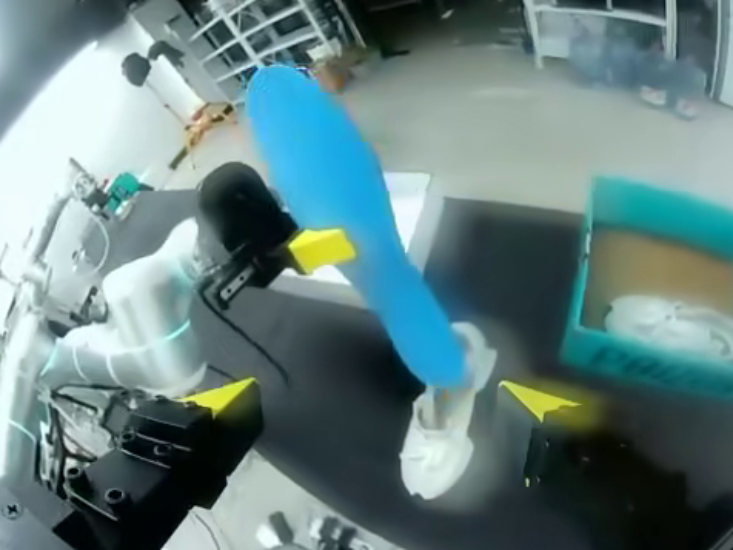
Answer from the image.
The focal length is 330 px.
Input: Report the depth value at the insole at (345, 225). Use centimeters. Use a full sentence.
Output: Seen from the camera, the insole at (345, 225) lies at a depth of 19 centimeters.
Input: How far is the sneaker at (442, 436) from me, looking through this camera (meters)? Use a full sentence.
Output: The depth of the sneaker at (442, 436) is 0.41 meters.
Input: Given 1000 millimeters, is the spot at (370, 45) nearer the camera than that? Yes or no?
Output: No
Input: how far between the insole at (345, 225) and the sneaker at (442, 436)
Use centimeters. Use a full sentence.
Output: From the insole at (345, 225) to the sneaker at (442, 436) it is 36 centimeters.
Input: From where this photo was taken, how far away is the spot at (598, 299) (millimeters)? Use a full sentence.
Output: The z-distance from the camera to the spot at (598, 299) is 468 millimeters.
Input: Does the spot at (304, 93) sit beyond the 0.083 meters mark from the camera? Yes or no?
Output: Yes
